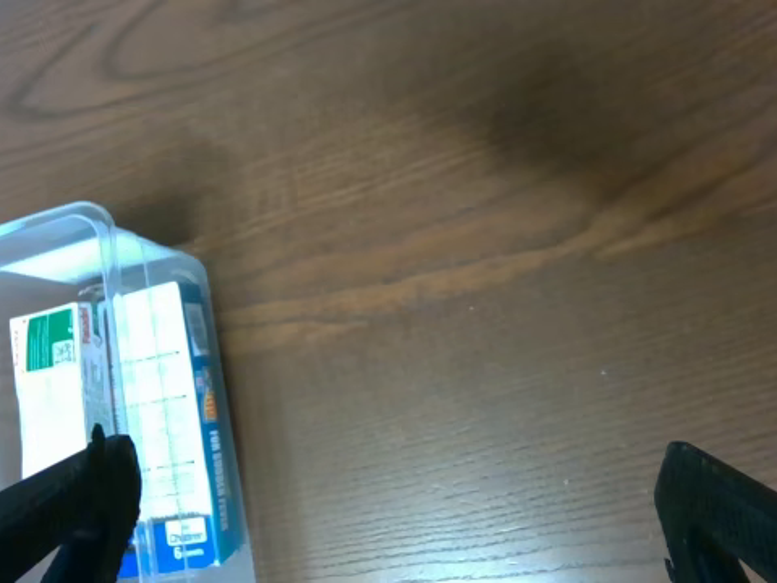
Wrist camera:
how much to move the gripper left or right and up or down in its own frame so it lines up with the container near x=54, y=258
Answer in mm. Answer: left: 192 mm / down: 33 mm
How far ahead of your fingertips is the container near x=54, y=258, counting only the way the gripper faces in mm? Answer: 198 mm
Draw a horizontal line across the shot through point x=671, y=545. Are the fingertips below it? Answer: no
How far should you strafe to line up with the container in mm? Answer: left: 192 mm
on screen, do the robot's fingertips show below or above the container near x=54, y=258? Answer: below
